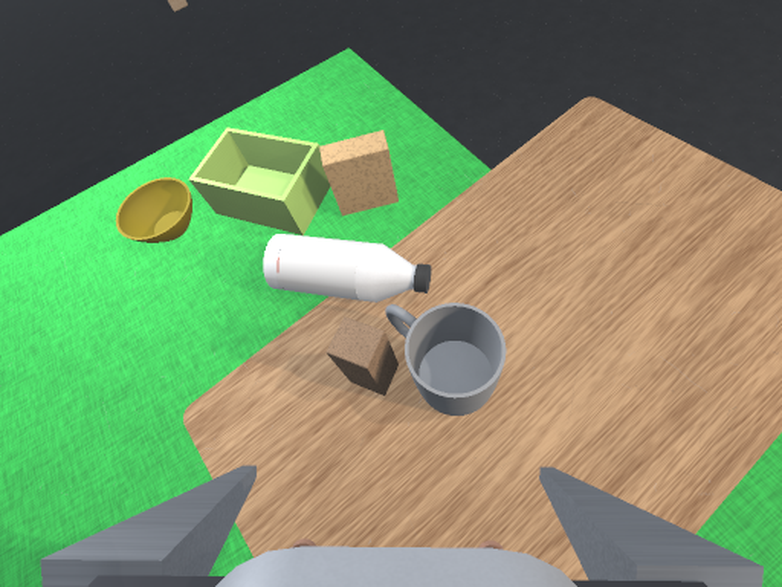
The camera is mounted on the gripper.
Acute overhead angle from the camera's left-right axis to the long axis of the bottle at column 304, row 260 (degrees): 12 deg
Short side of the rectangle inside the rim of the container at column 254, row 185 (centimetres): 8.0 centimeters
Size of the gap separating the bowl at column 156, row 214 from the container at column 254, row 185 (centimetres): 1.2 centimeters
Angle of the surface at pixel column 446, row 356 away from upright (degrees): 90 deg
